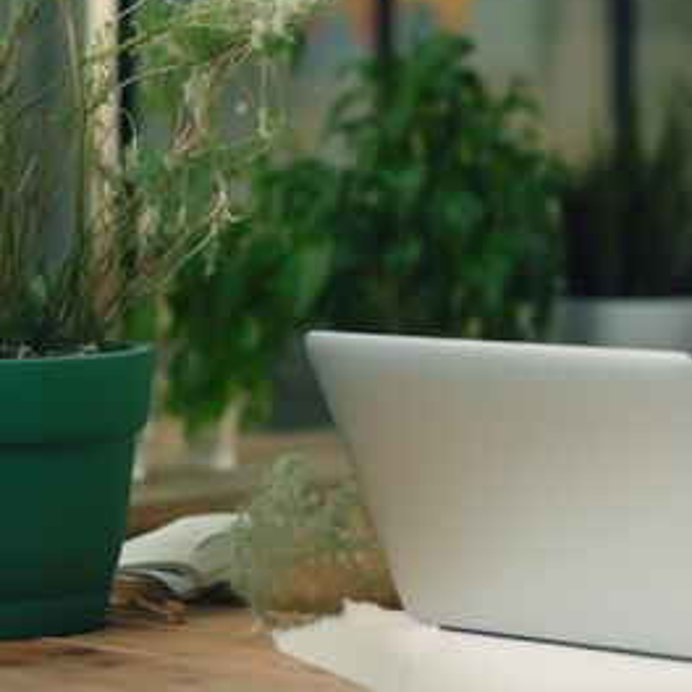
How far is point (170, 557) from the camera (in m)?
3.885
